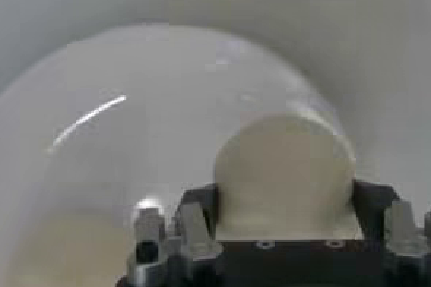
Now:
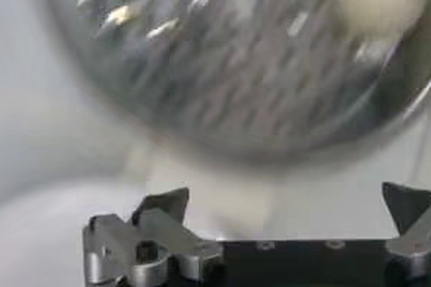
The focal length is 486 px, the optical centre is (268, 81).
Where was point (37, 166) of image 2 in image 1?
[76, 22]
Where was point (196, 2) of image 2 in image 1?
out of view
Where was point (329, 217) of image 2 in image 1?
[424, 59]
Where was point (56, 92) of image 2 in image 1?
out of view
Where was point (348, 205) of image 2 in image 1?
out of view
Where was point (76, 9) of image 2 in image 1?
out of view
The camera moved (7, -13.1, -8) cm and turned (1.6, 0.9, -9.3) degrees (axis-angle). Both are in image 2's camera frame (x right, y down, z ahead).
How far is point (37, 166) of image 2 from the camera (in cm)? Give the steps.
Same point in image 1: (76, 22)
Lens distortion: small
Corrected for the turn = (76, 22) rotated by (-1.6, -0.9, 9.3) degrees = (79, 4)
Disparity in y = 4 - 166 = -162 px
Pixels from centre = 4 - 81 = -77 px
Depth = (focal length * move down - pixels from centre * move ahead) / disparity = (486 * (-13.1) - (-77) * (-8)) / (-162) = (-6366.6 - 616) / (-162) = -6982.6 / (-162) = 43.1 cm
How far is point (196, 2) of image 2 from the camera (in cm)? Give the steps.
Same point in image 1: out of view, so can't triangulate
Estimated depth ≈ 33.5 cm
